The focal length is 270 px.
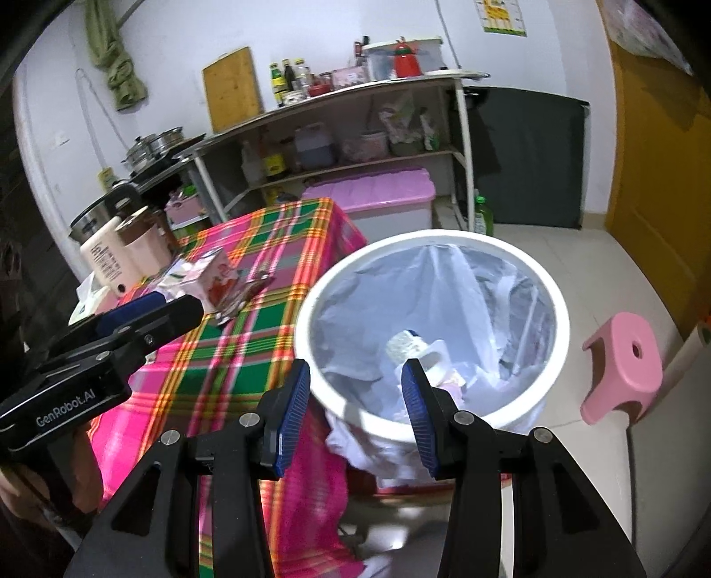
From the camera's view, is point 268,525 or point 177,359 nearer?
point 268,525

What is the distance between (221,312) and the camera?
28.9cm

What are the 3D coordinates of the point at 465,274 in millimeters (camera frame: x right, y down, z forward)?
(131, -29, 302)

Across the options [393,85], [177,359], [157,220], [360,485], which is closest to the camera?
[177,359]

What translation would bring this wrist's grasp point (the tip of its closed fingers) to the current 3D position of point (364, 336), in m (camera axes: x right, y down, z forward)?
(0.012, 0.007, 0.190)

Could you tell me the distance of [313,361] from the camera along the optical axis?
0.208 meters

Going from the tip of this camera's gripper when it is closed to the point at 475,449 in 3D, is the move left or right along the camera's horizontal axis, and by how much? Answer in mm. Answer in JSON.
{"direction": "right", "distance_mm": 32}

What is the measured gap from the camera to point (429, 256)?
1.028ft

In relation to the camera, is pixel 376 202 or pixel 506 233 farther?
pixel 506 233

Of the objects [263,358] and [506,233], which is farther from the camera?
[506,233]

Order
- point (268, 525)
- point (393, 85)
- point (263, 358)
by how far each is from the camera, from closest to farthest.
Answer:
point (268, 525), point (263, 358), point (393, 85)

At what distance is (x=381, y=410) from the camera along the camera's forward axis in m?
0.309

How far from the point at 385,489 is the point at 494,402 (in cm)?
20.8

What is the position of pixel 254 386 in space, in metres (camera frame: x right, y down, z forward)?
(-0.083, 0.073, 0.212)

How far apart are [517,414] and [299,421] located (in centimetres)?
13.0

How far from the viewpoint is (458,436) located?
7.0cm

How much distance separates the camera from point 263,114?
2.422 ft

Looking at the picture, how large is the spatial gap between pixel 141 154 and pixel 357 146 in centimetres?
120.8

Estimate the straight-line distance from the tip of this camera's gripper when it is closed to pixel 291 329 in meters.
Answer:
0.136

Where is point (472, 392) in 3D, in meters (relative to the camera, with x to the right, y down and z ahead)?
(0.145, 0.113, 0.297)

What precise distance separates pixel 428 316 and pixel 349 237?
230mm

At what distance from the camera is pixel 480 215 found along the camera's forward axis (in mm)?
933

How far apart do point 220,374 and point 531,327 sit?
0.305 m

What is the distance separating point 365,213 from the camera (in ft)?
2.960

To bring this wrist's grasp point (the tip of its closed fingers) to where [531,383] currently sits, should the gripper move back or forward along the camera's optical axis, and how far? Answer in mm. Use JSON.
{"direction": "forward", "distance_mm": 20}

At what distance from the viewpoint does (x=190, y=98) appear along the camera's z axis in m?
1.005

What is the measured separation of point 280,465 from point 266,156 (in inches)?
52.09
